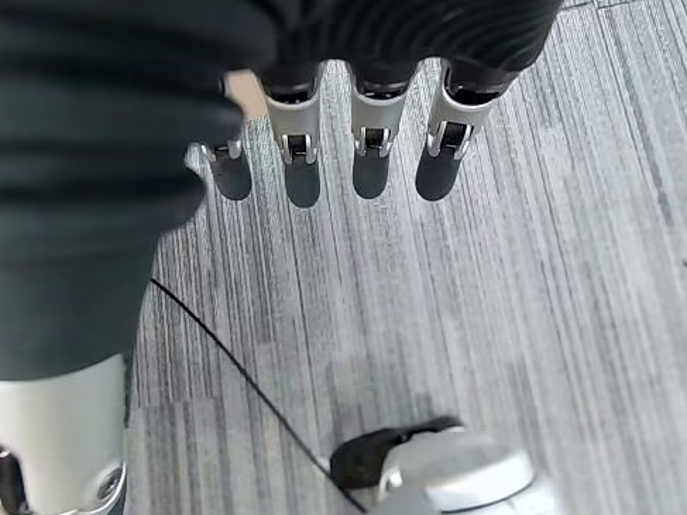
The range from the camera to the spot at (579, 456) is 586 millimeters.
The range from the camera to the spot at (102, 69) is 48 millimeters.
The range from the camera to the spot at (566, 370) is 609 millimeters.
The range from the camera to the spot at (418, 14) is 84 millimeters.
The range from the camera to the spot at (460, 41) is 93 millimeters.
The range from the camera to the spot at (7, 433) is 60 millimeters.
